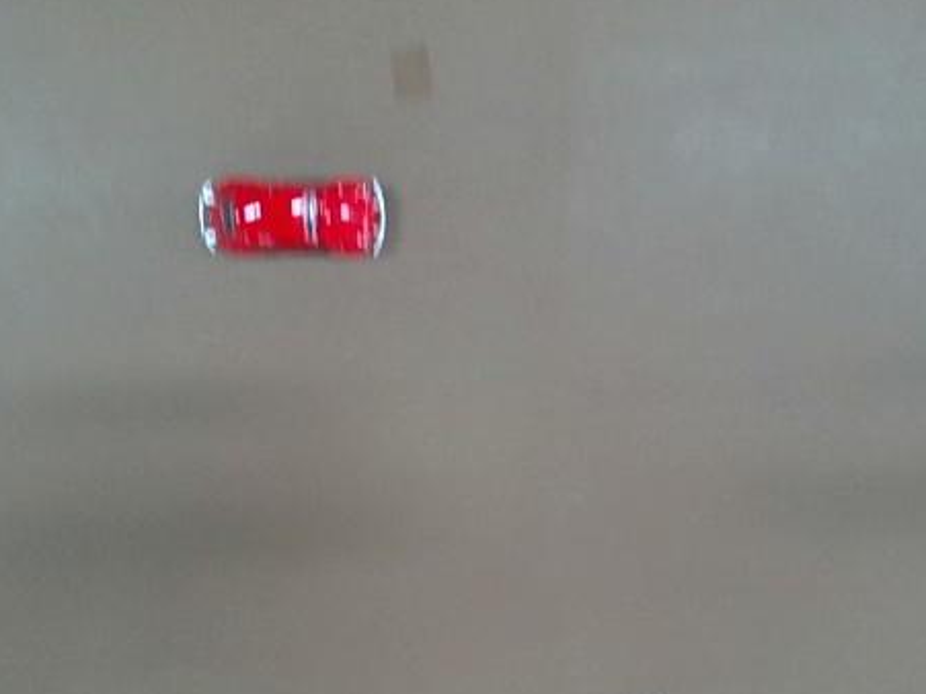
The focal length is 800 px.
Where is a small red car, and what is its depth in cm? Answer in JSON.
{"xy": [292, 218], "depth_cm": 48.9}
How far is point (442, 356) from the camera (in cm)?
52.8
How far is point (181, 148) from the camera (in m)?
0.503
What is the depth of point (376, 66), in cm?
49.0
